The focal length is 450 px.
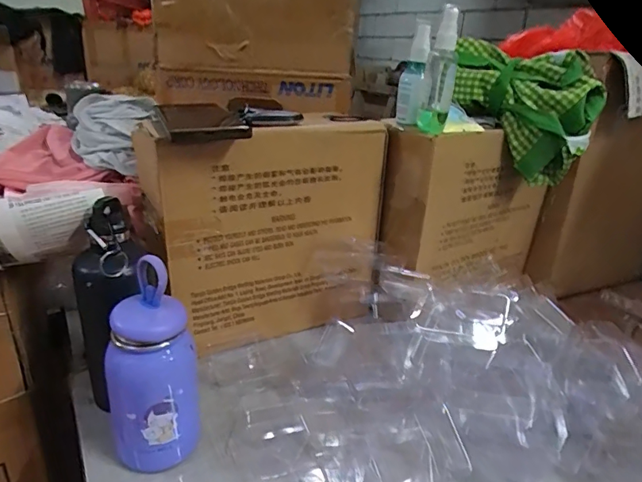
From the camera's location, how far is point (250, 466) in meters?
0.417

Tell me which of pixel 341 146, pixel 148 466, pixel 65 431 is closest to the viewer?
pixel 148 466

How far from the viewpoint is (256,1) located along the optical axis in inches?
27.71

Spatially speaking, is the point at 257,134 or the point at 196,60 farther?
the point at 196,60

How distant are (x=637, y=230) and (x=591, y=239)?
0.125 metres

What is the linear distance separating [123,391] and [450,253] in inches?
17.27

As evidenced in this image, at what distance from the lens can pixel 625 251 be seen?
0.823m

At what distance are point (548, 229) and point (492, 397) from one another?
38.9 cm

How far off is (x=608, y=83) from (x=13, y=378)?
846 mm

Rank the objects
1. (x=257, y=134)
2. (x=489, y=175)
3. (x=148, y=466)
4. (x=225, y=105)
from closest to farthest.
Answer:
(x=148, y=466) < (x=257, y=134) < (x=489, y=175) < (x=225, y=105)

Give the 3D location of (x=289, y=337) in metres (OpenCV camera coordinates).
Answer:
(-0.042, 0.129, 0.606)

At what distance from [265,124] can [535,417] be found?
1.355 ft

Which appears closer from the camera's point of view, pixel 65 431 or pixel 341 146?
pixel 341 146

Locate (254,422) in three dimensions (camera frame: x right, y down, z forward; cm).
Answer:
(-6.7, 18.3, 45.4)

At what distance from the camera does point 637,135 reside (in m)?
0.699

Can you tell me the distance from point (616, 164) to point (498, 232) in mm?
223

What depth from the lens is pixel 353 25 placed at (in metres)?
0.730

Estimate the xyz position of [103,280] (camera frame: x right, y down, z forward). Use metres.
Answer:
(-0.202, 0.037, 0.418)

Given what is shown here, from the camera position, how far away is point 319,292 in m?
0.615

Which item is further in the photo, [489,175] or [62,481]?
[62,481]

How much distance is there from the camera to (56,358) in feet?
2.962

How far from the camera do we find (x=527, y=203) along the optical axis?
698mm

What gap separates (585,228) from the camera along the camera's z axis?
744mm
